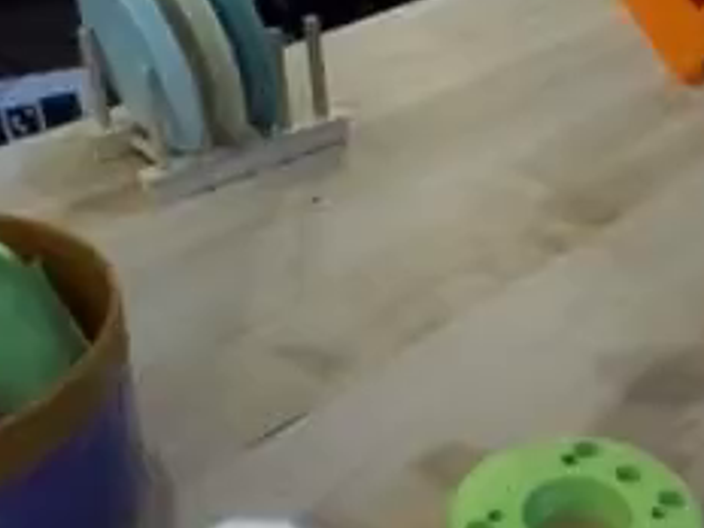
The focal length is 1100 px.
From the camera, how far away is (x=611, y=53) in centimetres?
78.0

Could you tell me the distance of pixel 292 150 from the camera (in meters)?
0.657

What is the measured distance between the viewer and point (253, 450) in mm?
439

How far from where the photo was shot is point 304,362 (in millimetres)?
489

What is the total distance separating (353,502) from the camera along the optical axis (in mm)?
410

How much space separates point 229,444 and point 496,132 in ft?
1.028

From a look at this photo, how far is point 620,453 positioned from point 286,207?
0.272m

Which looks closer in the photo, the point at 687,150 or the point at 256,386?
the point at 256,386

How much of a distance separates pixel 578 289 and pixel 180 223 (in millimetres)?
214

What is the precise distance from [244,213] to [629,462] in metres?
0.285

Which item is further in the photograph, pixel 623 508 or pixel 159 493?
pixel 159 493

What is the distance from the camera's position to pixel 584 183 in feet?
2.026

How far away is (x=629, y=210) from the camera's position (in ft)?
1.930

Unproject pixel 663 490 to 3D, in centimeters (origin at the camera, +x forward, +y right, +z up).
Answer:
(37.6, 11.0, -8.0)

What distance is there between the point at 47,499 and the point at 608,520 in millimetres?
189

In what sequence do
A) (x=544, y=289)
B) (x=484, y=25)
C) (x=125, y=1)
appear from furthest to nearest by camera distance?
(x=484, y=25), (x=125, y=1), (x=544, y=289)

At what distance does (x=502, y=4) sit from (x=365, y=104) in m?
0.212

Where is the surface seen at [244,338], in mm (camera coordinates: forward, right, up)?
(508, -47, -34)

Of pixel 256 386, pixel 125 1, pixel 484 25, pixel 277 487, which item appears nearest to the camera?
pixel 277 487

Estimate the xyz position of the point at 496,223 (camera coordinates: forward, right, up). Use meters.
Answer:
(0.585, 0.077, 0.022)

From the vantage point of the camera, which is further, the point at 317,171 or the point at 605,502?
the point at 317,171

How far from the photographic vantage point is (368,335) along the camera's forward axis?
50.2 cm

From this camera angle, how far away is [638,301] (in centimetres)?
51.3
